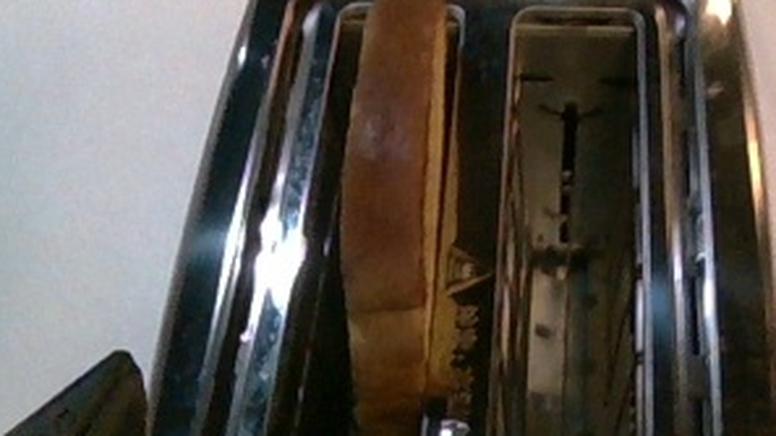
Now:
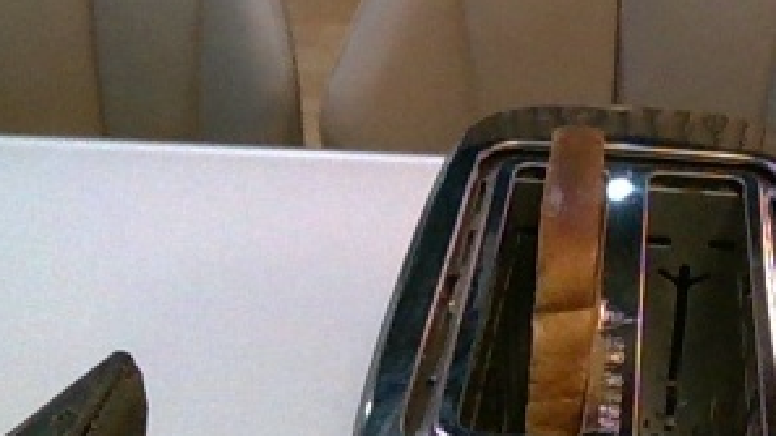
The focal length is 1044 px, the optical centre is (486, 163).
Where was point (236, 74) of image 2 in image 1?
out of view
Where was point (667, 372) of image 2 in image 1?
[559, 200]
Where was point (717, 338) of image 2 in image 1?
[613, 181]
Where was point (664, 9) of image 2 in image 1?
out of view
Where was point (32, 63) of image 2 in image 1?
out of view
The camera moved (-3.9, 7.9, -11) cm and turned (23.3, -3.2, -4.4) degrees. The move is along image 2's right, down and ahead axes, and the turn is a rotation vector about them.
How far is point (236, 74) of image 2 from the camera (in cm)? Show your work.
Match in image 1: out of view, so can't triangulate
Estimated depth ≈ 90.0 cm
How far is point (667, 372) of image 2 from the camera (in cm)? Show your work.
Match in image 1: (559, 200)
Lens distortion: small
Without the rotation = (559, 200) rotated by (-23.3, 3.2, 4.4) degrees = (609, 667)
Parallax in y = 667 − 372 = 295 px
Pixels from centre = 667 − 163 = 504 px
Depth = (focal length × move down − pixels from centre × move ahead) / parallax = (1044 × 7.9 − 504 × (-11)) / 295 = (8247.6 − (-5544)) / 295 = 13791.6 / 295 = 46.8 cm
